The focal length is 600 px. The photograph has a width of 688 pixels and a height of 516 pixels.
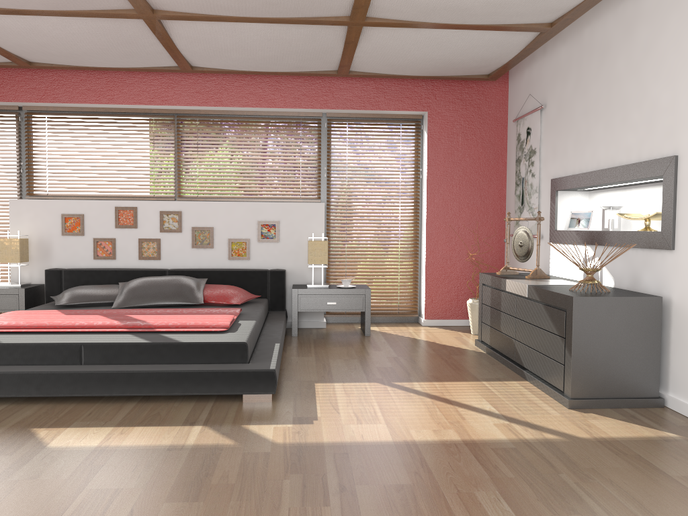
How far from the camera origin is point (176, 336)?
11.7 ft

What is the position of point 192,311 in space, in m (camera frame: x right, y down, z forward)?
(-1.11, 0.39, 4.35)

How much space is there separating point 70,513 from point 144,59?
13.0 ft

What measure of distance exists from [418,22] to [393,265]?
2.59 meters

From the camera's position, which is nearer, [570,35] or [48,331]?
[48,331]

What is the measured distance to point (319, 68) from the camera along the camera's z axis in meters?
5.30

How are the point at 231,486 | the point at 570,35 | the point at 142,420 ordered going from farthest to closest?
the point at 570,35
the point at 142,420
the point at 231,486

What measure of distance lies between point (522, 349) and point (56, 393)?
2.82 metres

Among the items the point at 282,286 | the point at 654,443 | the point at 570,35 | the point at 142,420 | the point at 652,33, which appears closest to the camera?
the point at 654,443

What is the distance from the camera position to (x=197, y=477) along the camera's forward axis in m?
2.30

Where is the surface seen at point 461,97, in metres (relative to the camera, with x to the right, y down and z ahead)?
(1.14, -1.56, 5.82)

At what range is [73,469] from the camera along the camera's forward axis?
236cm

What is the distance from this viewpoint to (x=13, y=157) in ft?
18.8

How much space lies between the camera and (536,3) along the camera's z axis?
3.62 m

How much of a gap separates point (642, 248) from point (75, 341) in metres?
3.34

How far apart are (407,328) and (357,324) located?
21.3 inches

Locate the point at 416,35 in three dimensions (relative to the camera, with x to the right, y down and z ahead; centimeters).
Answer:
(53, -161, 431)

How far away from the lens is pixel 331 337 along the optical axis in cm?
523

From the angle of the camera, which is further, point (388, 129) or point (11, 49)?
point (388, 129)

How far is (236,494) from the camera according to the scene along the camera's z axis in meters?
2.16

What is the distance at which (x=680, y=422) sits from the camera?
2997 millimetres

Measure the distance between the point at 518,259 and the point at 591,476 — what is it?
2.44 m

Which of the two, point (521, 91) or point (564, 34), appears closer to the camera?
point (564, 34)
